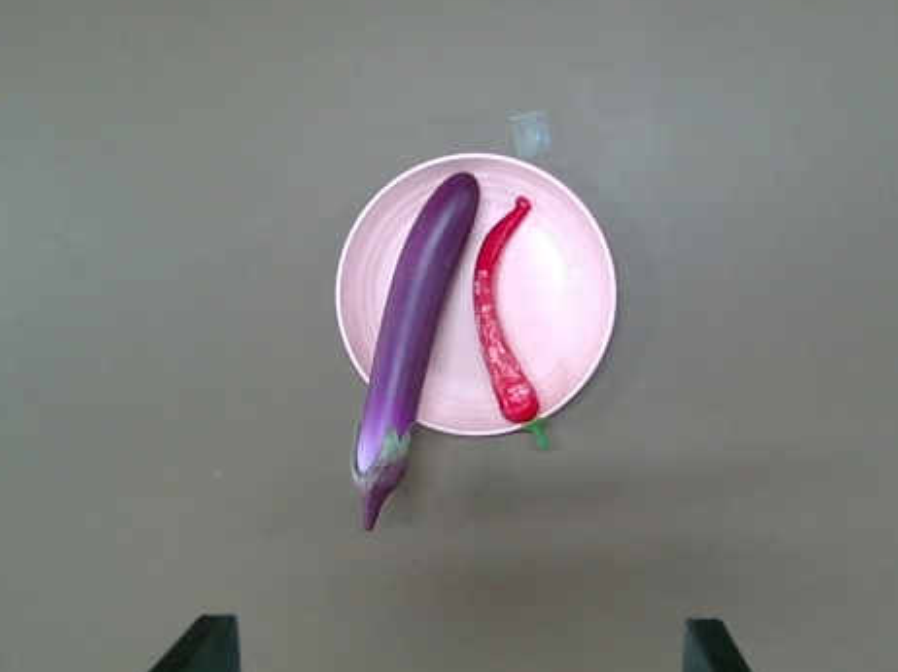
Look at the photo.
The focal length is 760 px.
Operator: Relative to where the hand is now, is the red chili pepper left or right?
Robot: Right.
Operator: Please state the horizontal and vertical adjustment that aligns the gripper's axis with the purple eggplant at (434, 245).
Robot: Left by 43 millimetres, then up by 102 millimetres.
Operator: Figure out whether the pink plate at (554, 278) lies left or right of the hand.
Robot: Right.
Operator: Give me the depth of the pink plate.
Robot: Approx. 541 millimetres.
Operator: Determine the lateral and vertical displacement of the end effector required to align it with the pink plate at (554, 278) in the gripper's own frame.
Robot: Right by 41 millimetres, then up by 80 millimetres.
